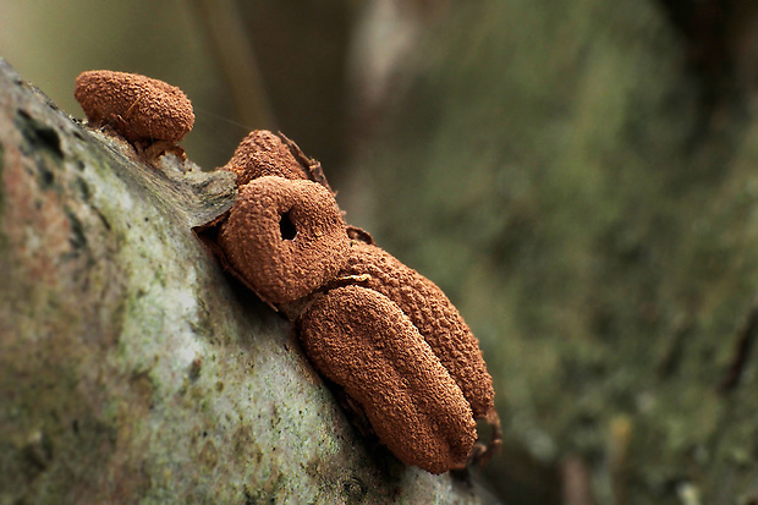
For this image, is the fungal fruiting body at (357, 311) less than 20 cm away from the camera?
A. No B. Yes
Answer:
B.
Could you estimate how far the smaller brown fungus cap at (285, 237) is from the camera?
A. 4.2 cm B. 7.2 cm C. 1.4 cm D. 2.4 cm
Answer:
B.
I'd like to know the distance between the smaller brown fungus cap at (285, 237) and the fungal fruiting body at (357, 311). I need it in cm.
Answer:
0.7 cm
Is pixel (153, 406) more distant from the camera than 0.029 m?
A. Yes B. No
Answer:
A.
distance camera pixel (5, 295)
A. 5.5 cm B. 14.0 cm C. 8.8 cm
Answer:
A.
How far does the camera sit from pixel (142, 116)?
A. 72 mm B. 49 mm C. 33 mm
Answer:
A.
